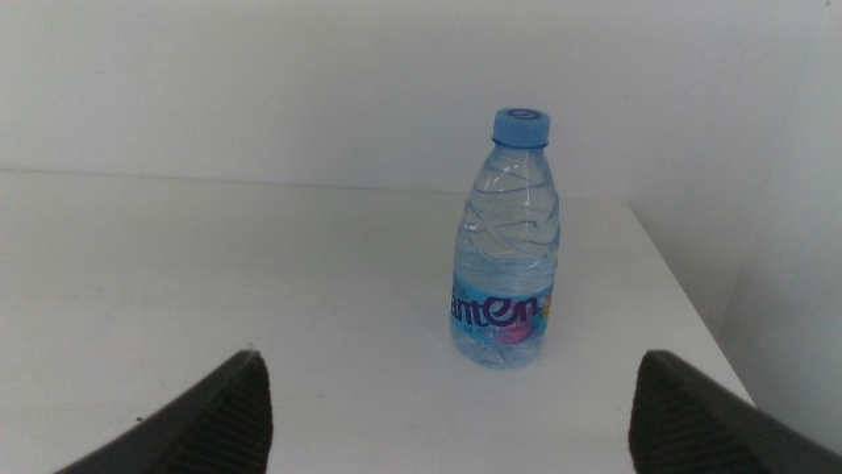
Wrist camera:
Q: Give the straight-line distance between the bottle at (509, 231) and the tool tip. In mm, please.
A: 241
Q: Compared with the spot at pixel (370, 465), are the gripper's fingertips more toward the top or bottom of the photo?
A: top
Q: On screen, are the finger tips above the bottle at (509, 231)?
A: no
